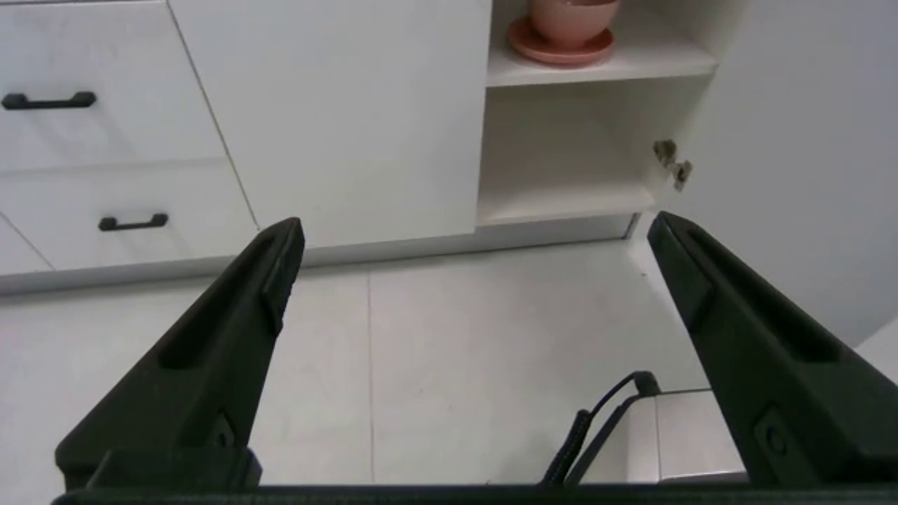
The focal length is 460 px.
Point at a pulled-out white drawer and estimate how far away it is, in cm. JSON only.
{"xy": [101, 218], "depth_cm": 71.7}
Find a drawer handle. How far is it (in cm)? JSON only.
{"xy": [17, 103], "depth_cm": 56.0}
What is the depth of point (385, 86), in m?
0.62
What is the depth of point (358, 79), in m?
0.61
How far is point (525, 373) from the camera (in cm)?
77.9
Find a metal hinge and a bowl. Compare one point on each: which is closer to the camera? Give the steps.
Metal hinge: pixel (665, 146), depth ≈ 83.4 cm
Bowl: pixel (568, 21), depth ≈ 66.4 cm
Comparison: 66.4 < 83.4
Closer to the camera: bowl
